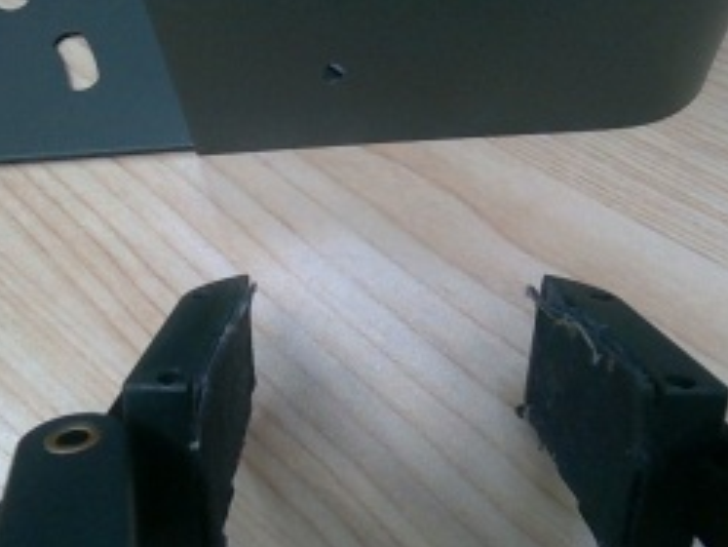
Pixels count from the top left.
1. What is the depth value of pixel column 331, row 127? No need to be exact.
approx. 0.14 m
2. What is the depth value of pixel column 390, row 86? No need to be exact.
approx. 0.13 m
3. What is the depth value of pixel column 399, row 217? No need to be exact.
approx. 0.13 m
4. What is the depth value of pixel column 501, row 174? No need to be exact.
approx. 0.14 m
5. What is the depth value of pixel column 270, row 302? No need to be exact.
approx. 0.12 m
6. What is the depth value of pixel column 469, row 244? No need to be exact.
approx. 0.13 m
